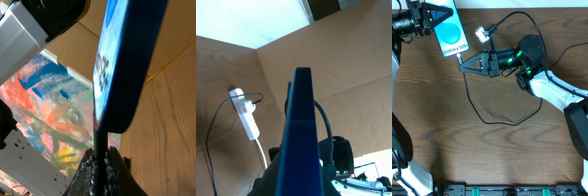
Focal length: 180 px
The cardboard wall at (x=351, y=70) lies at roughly nine hundred sixty-four millimetres from the camera.
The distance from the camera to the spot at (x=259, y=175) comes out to six hundred seventy-three millimetres.
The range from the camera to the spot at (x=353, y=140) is one thousand thirty-four millimetres.
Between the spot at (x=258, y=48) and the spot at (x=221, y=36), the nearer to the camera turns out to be the spot at (x=221, y=36).
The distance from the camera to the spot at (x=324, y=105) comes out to one thousand thirty-four millimetres.
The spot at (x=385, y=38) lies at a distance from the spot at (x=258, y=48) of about seven hundred eight millimetres.
